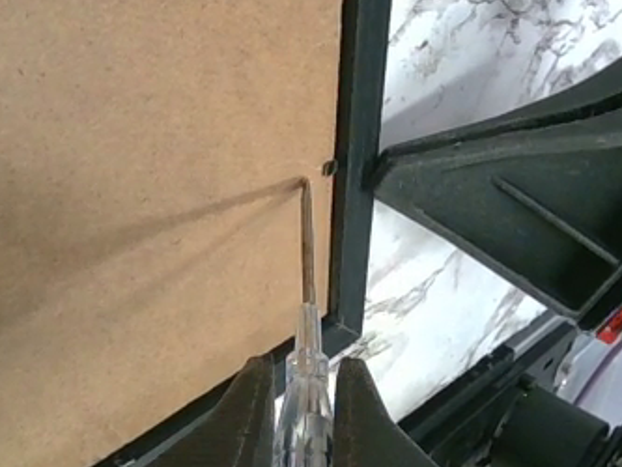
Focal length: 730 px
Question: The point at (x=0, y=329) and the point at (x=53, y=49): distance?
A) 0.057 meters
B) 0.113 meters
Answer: A)

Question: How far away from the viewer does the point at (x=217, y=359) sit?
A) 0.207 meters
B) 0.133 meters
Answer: A)

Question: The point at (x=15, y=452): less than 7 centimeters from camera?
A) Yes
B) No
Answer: B)

